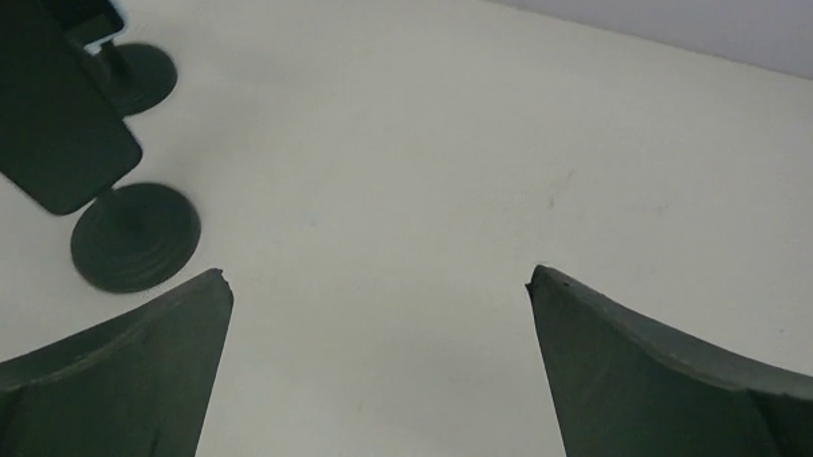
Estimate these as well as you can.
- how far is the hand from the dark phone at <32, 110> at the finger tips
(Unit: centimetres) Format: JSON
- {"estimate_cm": 25.8}
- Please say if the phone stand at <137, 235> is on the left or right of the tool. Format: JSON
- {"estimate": "left"}
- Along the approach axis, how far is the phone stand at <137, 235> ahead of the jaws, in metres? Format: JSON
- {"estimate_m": 0.200}
